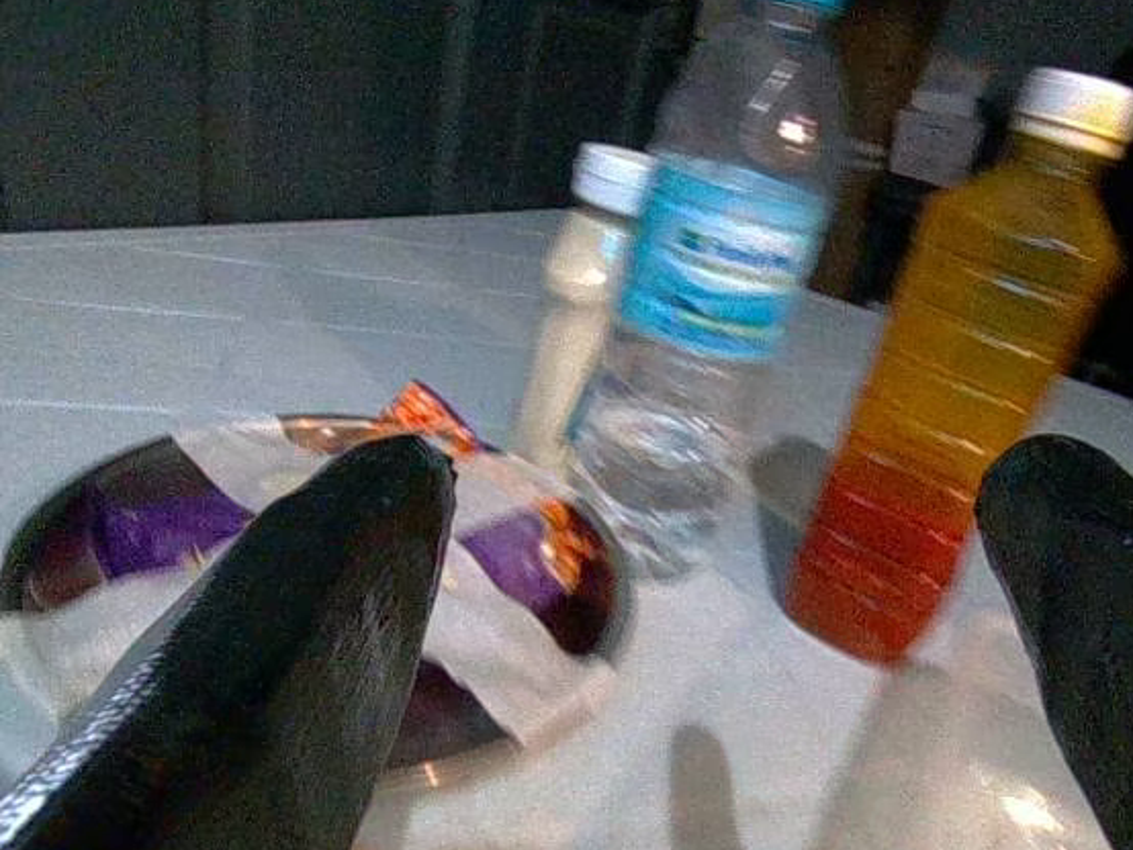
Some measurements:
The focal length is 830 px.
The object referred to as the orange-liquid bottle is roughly 7.2 in long.
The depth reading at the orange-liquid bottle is 8.7 in.
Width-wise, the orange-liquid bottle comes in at 1.9 in.
